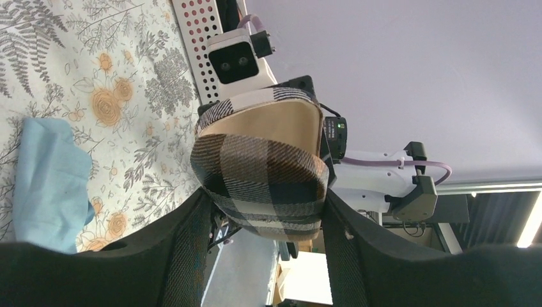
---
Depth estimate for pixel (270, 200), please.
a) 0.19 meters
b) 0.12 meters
b) 0.12 meters

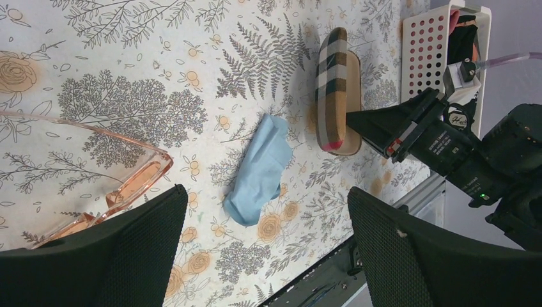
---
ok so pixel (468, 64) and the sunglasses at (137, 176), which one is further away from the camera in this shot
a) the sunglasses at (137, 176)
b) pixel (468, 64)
b) pixel (468, 64)

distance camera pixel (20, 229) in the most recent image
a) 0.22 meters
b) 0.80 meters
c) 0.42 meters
a) 0.22 meters

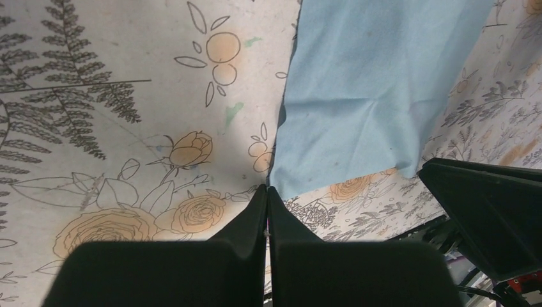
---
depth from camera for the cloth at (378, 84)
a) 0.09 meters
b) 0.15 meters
b) 0.15 meters

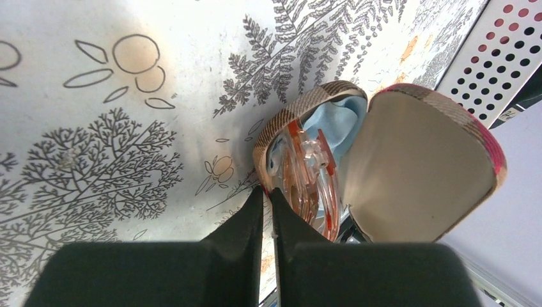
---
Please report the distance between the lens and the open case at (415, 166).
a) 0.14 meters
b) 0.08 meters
a) 0.14 meters

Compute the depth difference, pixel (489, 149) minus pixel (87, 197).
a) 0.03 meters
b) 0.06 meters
a) 0.03 meters

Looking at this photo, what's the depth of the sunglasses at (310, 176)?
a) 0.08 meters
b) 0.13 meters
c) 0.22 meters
b) 0.13 meters

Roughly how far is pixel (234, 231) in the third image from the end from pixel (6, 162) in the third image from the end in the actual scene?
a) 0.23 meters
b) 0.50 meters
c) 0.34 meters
a) 0.23 meters

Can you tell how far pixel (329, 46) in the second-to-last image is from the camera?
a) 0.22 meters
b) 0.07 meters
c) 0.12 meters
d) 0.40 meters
c) 0.12 meters

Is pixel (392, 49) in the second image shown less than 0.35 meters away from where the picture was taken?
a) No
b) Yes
a) No

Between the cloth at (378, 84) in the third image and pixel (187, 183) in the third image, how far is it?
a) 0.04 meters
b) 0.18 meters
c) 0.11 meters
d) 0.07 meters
c) 0.11 meters

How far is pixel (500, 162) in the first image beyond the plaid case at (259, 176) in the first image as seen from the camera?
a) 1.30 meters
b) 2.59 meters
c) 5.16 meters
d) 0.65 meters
d) 0.65 meters

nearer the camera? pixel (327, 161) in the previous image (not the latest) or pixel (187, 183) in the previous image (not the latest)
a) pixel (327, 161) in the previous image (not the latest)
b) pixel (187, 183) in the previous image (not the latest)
b) pixel (187, 183) in the previous image (not the latest)

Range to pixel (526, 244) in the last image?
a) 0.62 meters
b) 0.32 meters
a) 0.62 meters

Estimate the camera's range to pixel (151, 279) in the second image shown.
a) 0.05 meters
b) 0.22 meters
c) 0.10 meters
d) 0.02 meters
c) 0.10 meters

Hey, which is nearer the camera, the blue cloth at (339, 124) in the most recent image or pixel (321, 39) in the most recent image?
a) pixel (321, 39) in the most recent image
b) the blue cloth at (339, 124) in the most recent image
a) pixel (321, 39) in the most recent image

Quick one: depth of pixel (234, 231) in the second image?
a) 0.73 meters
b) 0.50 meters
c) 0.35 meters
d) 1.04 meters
c) 0.35 meters

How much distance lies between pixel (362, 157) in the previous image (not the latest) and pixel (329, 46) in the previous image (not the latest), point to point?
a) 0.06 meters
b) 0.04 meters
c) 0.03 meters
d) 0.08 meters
d) 0.08 meters

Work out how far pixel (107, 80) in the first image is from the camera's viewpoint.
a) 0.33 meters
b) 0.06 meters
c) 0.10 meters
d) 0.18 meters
a) 0.33 meters

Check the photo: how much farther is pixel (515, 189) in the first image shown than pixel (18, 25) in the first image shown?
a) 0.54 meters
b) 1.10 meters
a) 0.54 meters

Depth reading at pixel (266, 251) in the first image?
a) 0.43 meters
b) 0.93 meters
b) 0.93 meters

